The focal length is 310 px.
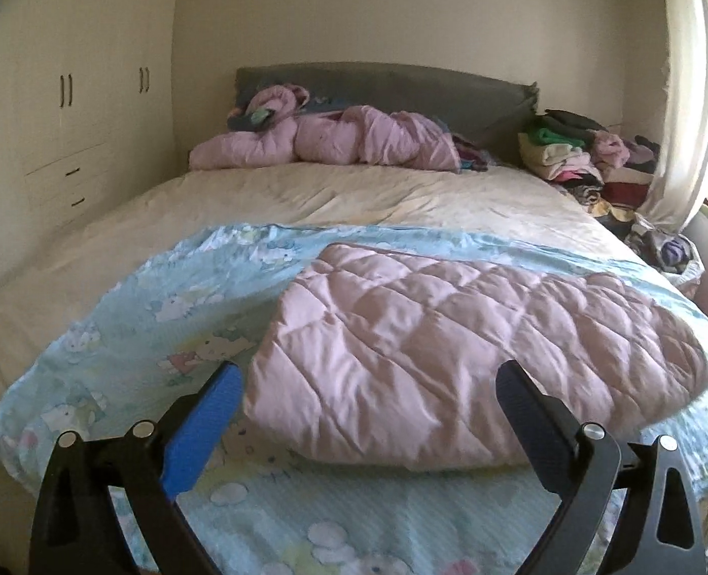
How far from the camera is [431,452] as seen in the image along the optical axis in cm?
20.5

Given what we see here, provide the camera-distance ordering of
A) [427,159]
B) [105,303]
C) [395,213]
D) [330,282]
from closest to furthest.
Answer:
[330,282]
[105,303]
[395,213]
[427,159]

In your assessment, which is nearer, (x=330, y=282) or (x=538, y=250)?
(x=330, y=282)

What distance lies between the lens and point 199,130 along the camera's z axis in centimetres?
222.2

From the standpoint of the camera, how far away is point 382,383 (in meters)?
0.227

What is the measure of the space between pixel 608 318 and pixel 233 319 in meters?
0.504

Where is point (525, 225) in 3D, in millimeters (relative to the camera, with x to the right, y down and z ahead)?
(526, -189, 843)

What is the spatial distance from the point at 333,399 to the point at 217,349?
231mm

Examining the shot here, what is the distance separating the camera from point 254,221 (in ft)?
2.611

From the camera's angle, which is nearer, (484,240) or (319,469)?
(319,469)

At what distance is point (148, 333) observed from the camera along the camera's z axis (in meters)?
0.393

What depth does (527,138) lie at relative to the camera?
5.525 ft

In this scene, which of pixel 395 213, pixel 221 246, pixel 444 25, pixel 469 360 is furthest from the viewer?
pixel 444 25

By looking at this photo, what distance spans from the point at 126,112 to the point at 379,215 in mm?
2252

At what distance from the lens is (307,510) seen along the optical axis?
0.710 feet

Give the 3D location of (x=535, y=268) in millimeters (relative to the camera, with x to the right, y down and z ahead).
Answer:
(391, -39, 594)

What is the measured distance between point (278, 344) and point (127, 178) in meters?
2.488

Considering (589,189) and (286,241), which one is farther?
(589,189)

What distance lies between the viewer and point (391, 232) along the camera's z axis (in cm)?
66.3

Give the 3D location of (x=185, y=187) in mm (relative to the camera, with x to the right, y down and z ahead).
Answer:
(-698, -406, 1106)

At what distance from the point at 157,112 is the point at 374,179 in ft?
7.198

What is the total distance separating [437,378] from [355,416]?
70 mm

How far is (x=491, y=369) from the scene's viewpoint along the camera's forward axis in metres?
0.232
